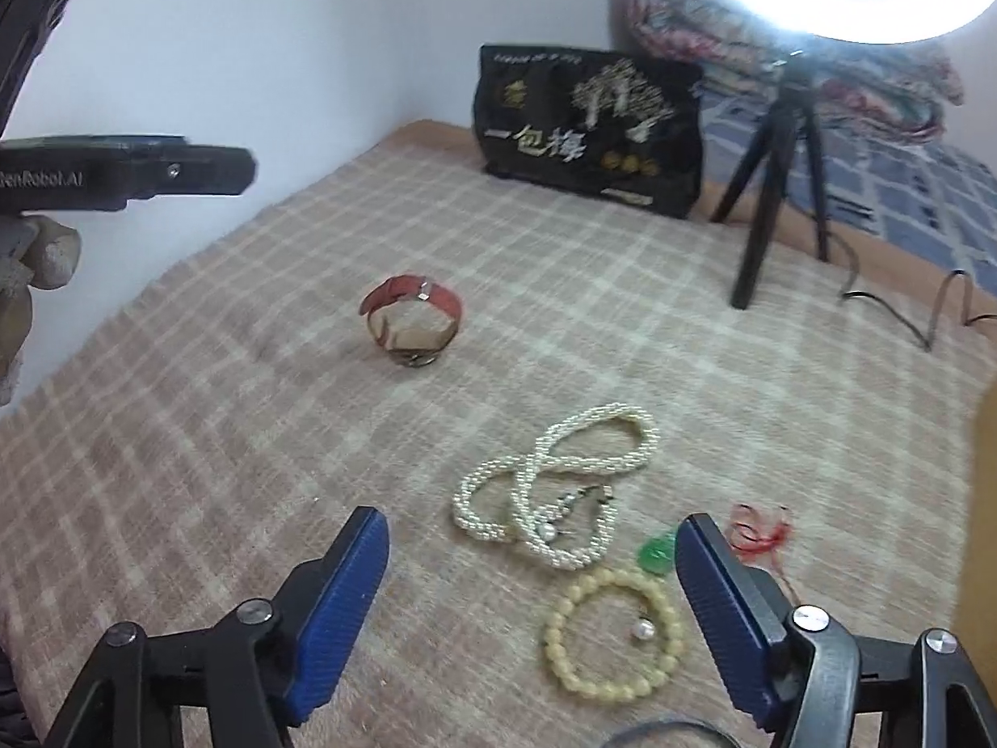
- To centre the green pendant in the shot, which way should the camera pan, left or right?
- Right.
- Pushing it toward the image centre, which direction does the green pendant go: left or right?
- Left.
